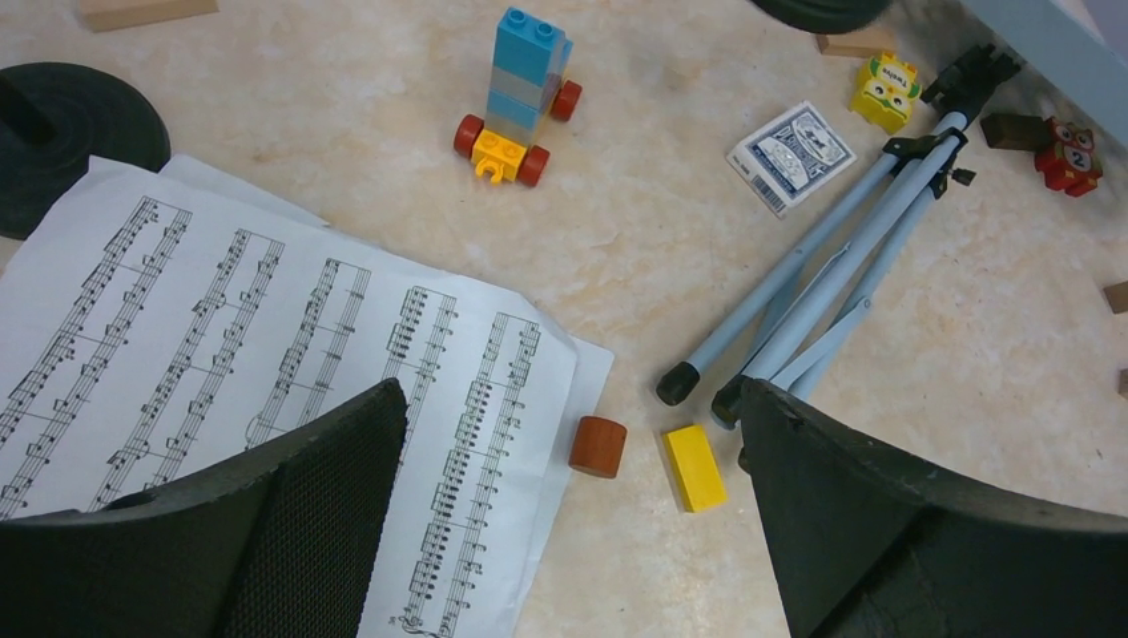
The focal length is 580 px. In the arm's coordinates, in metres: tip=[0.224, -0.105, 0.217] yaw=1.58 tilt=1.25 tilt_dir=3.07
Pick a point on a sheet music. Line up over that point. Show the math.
Sheet music: at (268, 332)
Going straight down, the gripper lands at: (494, 474)
Gap right in the picture ≈ -0.130 m
Gap up in the picture ≈ 0.072 m
Picture right, in the arm's axes = (cos(yaw), sin(yaw)) = (cos(1.58), sin(1.58)) = (-0.009, 1.000)
Picture up, in the arm's axes = (-sin(yaw), cos(yaw)) = (-1.000, -0.009)
Move = gap right * picture right + gap up * picture up = -0.130 * (-0.009, 1.000) + 0.072 * (-1.000, -0.009) = (-0.071, -0.131) m
New position = tip + move = (0.224, -0.105) + (-0.071, -0.131) = (0.153, -0.236) m
Length of the move = sqrt((-0.071)^2 + (-0.131)^2) = 0.149 m
Lined up before moving (within 0.02 m)? 0.149 >= 0.02, so no
